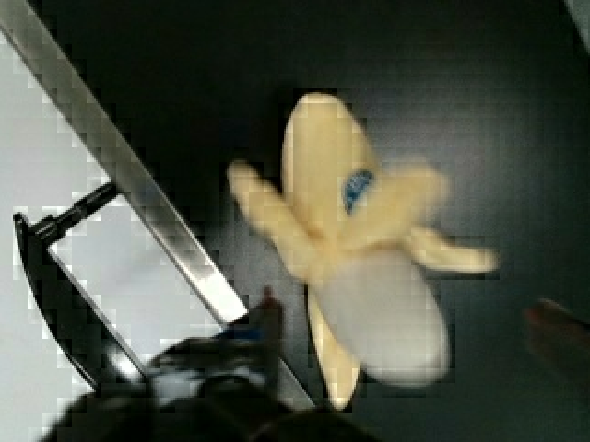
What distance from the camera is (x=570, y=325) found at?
14.7cm

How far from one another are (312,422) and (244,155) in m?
0.290

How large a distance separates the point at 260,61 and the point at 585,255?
0.246 meters

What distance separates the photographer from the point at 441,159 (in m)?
0.367

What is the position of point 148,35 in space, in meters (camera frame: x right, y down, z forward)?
(-0.091, -0.115, 0.353)

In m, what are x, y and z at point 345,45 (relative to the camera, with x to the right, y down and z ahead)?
(0.032, -0.110, 0.353)

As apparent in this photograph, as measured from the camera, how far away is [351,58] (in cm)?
35.5

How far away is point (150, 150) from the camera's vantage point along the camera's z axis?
0.365m

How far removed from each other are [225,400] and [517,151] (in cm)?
31.5

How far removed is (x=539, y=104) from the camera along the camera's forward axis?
1.179 feet

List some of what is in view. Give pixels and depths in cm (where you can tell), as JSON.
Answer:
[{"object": "pale yellow banana", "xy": [356, 229]}, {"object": "oven", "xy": [465, 83], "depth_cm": 35.7}]

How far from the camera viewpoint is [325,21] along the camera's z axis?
1.149ft

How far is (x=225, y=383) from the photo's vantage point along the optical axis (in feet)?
0.351

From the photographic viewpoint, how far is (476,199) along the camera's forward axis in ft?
1.220

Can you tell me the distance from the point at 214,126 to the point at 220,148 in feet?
0.047
